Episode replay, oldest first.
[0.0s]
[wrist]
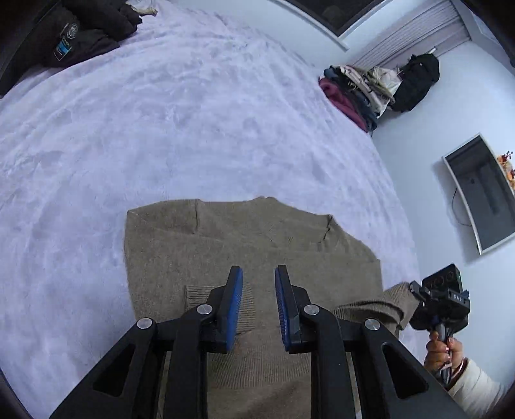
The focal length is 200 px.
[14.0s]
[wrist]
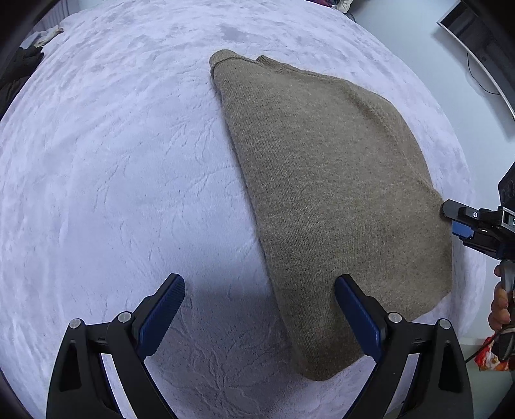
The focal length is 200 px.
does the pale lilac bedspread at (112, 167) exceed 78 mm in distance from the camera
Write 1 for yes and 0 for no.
1
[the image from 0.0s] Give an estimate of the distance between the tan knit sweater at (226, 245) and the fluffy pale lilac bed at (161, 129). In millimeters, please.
My estimate is 189 mm.
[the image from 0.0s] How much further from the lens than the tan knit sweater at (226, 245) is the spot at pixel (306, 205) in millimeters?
Estimated 105 mm.
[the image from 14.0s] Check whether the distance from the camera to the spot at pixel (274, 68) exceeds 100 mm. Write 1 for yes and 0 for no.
1
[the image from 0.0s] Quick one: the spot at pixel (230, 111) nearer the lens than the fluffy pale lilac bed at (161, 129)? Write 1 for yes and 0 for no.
0
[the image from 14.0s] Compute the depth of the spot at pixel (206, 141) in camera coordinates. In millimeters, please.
I'd say 156 mm.
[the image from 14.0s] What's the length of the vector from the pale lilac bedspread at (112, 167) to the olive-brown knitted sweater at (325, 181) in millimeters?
My estimate is 173 mm.
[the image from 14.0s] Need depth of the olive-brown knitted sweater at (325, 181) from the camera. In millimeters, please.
It's 125 mm away.
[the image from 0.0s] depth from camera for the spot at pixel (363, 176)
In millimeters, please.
The spot at pixel (363, 176) sits about 520 mm away.
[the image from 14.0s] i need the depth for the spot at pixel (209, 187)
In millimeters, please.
The depth is 145 mm.
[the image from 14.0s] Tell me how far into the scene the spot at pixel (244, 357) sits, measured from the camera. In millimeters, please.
Depth: 114 mm.
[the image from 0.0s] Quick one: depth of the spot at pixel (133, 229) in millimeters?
The spot at pixel (133, 229) sits about 174 mm away.
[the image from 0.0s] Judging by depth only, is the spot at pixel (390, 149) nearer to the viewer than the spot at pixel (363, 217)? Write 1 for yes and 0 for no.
0
